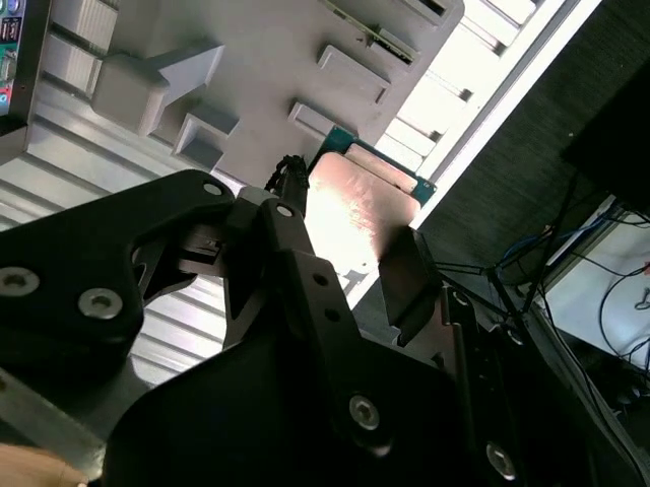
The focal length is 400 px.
Input: Measure the spot at (394, 308) to the cpu near (355, 208), straight line.
Output: Approximately 3.9 cm.
Input: How far off is the spot at (316, 70) from the spot at (507, 208)?
Output: Approximately 115.8 cm.
Input: I want the one farther from the camera, the cpu near (355, 208) or the spot at (193, 311).
Output: The spot at (193, 311).
